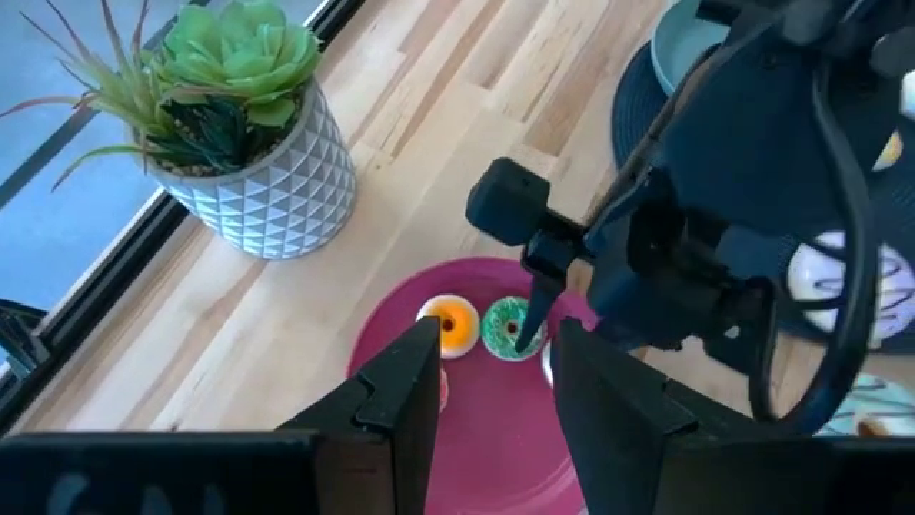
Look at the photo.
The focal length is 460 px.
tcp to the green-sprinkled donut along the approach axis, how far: The green-sprinkled donut: 22.6 cm.
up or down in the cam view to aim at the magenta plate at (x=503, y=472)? Needs to go down.
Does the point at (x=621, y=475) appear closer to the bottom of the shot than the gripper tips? Yes.
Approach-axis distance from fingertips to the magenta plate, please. The magenta plate is 16.1 cm ahead.
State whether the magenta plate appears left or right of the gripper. Looks like right.
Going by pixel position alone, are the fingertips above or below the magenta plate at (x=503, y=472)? The fingertips appear above the magenta plate at (x=503, y=472) in the picture.
